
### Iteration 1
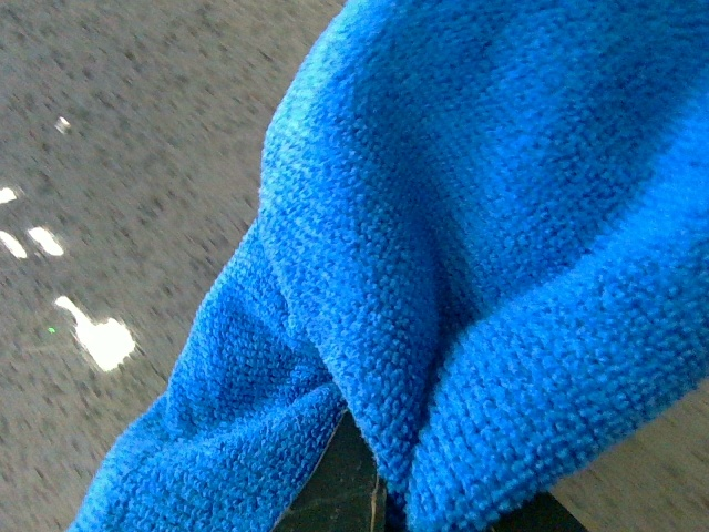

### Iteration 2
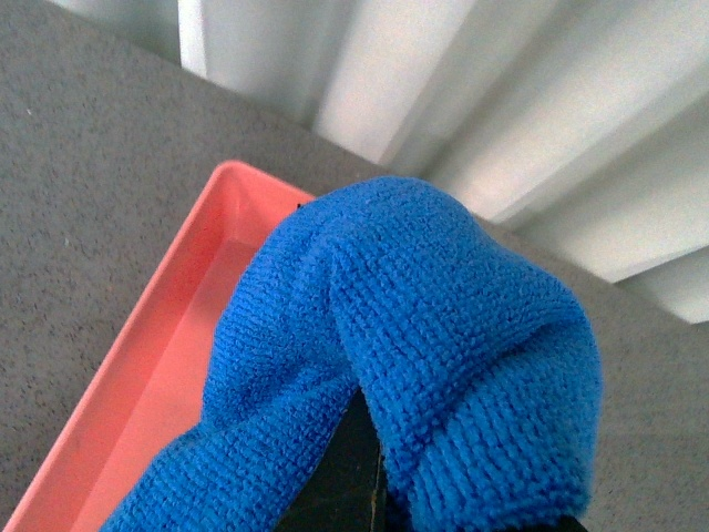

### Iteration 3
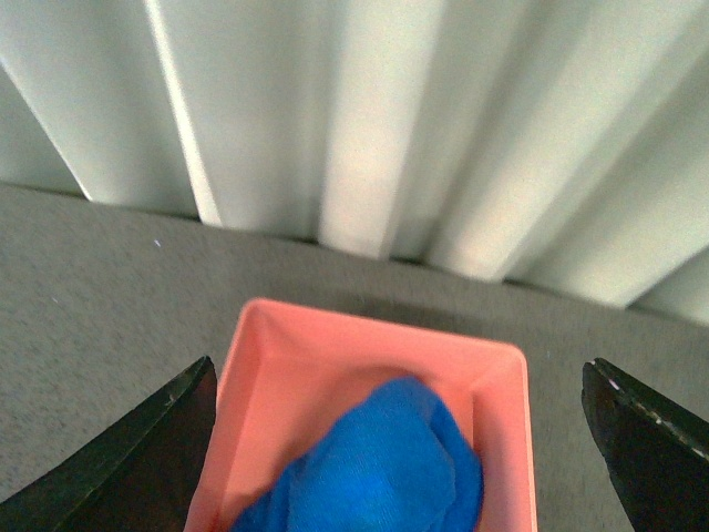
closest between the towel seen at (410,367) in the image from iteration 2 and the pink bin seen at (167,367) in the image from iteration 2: the towel
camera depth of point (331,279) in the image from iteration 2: 86 millimeters

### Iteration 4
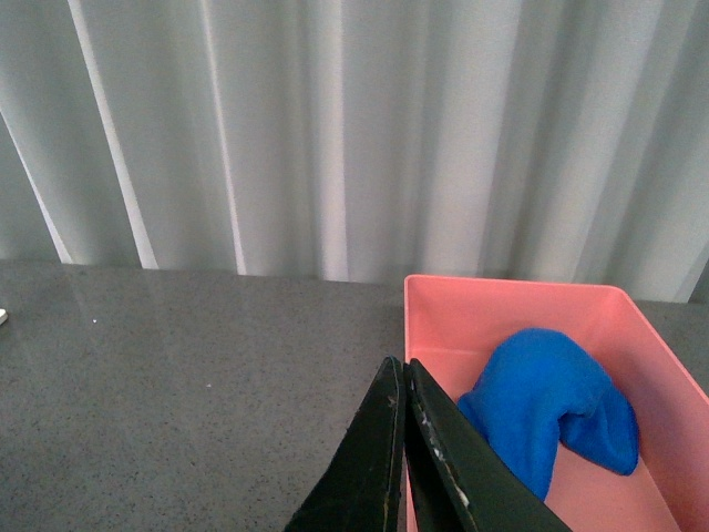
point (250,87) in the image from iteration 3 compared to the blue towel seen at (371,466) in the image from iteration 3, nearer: the blue towel seen at (371,466) in the image from iteration 3

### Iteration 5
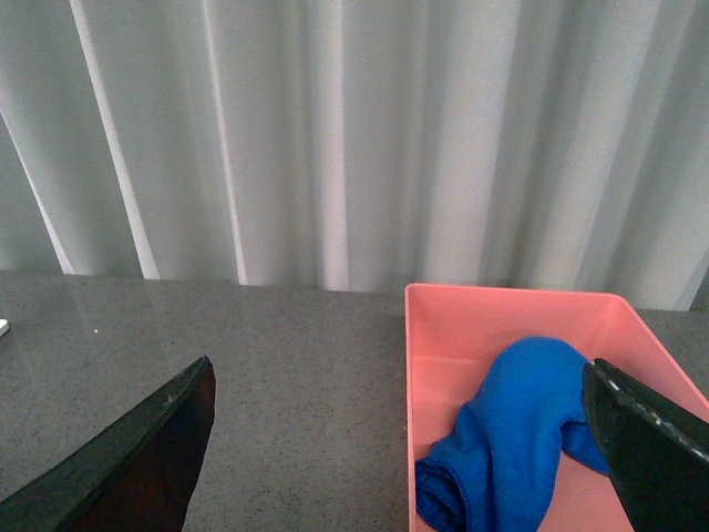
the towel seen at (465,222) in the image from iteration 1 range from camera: 77 millimeters
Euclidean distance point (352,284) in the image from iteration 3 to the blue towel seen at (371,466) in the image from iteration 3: 261 millimeters
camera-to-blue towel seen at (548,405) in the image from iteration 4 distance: 379 millimeters
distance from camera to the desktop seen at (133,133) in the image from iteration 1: 145 millimeters
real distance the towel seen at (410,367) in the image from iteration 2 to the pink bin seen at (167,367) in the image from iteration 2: 311 millimeters
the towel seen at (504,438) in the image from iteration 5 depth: 375 millimeters
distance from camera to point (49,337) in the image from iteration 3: 444 millimeters
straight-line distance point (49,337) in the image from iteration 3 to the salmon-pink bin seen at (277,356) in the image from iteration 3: 234 millimeters
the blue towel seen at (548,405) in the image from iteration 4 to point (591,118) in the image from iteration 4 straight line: 358 millimeters
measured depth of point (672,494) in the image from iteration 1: 119 millimeters
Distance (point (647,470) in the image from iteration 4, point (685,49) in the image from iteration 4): 460 millimeters
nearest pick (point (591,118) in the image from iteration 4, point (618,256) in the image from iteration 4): point (591,118) in the image from iteration 4
